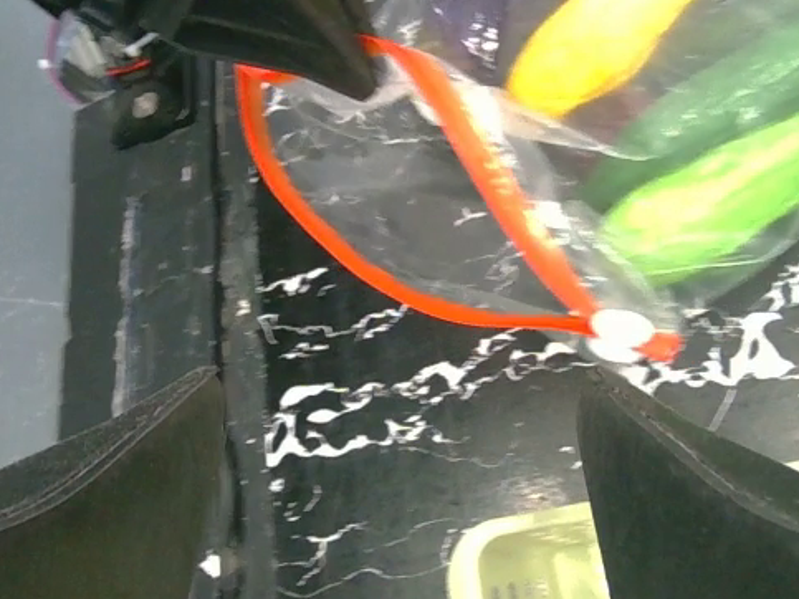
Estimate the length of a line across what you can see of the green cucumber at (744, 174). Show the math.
Actual span ~ 3.5 cm
Endpoints: (728, 142), (770, 223)
Apparent span = sqrt((770 - 728)**2 + (223 - 142)**2) = 91 px
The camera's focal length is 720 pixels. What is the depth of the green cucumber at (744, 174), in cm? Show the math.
Distance from the camera = focal length * actual span / apparent span = 720 * 3.5 / 91 = 27.7 cm
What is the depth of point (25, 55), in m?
0.601
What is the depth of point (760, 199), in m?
0.271
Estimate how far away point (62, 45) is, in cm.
57.1
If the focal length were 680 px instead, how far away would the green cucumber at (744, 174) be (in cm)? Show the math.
Distance from the camera = focal length * actual span / apparent span = 680 * 3.5 / 91 = 26.2 cm
